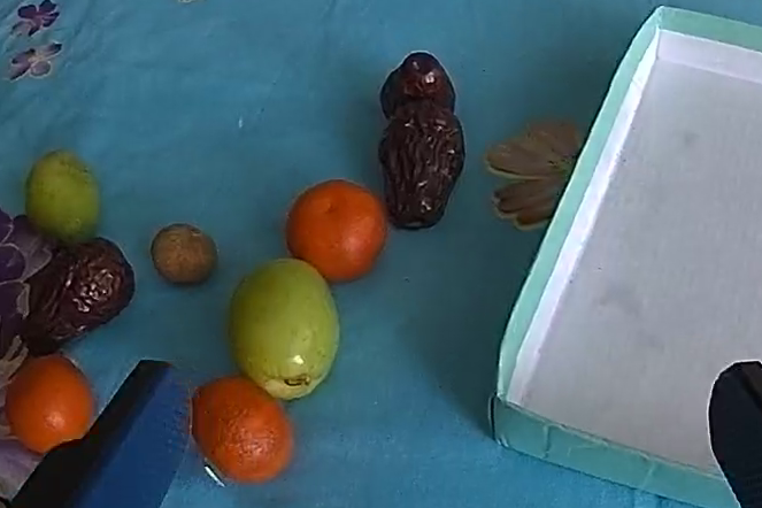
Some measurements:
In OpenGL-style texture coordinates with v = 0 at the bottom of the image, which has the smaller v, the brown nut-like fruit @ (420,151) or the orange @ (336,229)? The orange.
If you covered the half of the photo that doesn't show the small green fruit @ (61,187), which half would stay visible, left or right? Left.
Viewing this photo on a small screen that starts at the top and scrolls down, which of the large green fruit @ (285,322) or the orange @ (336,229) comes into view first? The orange.
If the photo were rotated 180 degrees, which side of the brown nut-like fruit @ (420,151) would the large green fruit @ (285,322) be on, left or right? Right.
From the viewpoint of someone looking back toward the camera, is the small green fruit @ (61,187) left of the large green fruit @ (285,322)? No.
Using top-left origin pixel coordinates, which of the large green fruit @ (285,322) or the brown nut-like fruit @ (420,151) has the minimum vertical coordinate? The brown nut-like fruit.
